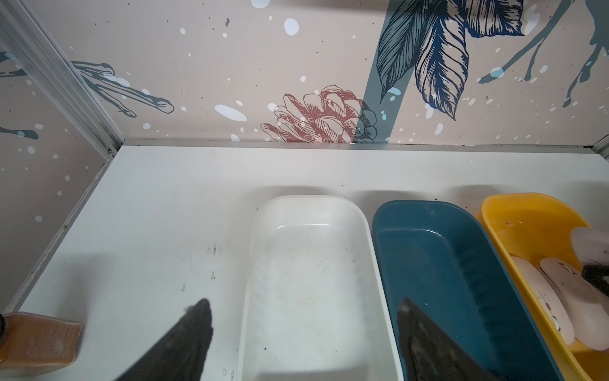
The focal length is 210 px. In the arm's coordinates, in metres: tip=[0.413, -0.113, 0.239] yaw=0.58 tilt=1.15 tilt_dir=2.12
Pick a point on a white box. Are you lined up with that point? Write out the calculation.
White box: at (306, 264)
Where the gripper would land if lowered vertically: (289, 349)
Gap right in the picture ≈ 0.021 m
Gap up in the picture ≈ 0.100 m
Picture right, in the arm's axes = (cos(yaw), sin(yaw)) = (cos(0.58), sin(0.58)) = (0.836, 0.548)
Picture up, in the arm's axes = (-sin(yaw), cos(yaw)) = (-0.548, 0.836)
Move = gap right * picture right + gap up * picture up = 0.021 * (0.836, 0.548) + 0.100 * (-0.548, 0.836) = (-0.037, 0.095) m
New position = tip + move = (0.413, -0.113) + (-0.037, 0.095) = (0.376, -0.018) m
Length of the move = sqrt((-0.037)^2 + 0.095^2) = 0.102 m
Lined up (within 0.02 m)? 0.102 >= 0.02, so no
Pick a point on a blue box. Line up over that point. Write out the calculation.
Blue box: at (461, 264)
Where the gripper would land if lowered vertically: (289, 349)
Gap right in the picture ≈ 0.265 m
Gap up in the picture ≈ 0.101 m
Picture right, in the arm's axes = (cos(yaw), sin(yaw)) = (cos(0.58), sin(0.58)) = (0.836, 0.548)
Picture up, in the arm's axes = (-sin(yaw), cos(yaw)) = (-0.548, 0.836)
Move = gap right * picture right + gap up * picture up = 0.265 * (0.836, 0.548) + 0.101 * (-0.548, 0.836) = (0.166, 0.230) m
New position = tip + move = (0.413, -0.113) + (0.166, 0.230) = (0.579, 0.117) m
Length of the move = sqrt(0.166^2 + 0.230^2) = 0.284 m
Lined up to begin with (within 0.02 m)? 0.284 >= 0.02, so no
